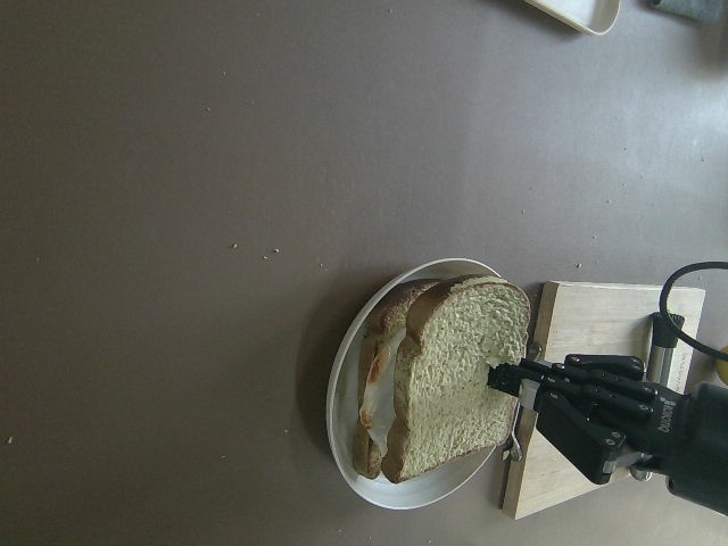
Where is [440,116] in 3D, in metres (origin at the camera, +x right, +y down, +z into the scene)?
(0.057, -0.119, 0.393)

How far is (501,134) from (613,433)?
24.2 cm

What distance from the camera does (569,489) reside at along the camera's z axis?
0.574m

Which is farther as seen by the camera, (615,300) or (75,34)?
(615,300)

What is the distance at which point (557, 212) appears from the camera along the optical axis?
49.7 cm

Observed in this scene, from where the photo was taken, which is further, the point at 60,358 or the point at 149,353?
the point at 149,353

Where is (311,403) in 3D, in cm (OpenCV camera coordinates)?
(-3.7, 8.9, 37.0)

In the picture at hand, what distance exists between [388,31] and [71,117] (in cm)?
20.5

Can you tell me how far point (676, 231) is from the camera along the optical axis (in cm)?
64.0

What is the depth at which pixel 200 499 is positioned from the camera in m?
0.335

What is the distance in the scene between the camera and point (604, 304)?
543 mm

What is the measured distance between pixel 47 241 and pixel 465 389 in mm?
280

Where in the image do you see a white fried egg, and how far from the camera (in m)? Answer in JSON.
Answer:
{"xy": [385, 370], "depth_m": 0.367}

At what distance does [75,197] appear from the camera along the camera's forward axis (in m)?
0.265

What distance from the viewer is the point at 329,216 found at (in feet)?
1.155

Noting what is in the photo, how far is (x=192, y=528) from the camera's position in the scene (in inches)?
13.20

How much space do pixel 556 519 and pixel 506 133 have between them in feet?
1.431

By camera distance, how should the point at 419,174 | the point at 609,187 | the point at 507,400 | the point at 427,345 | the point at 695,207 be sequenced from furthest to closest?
1. the point at 695,207
2. the point at 609,187
3. the point at 507,400
4. the point at 419,174
5. the point at 427,345
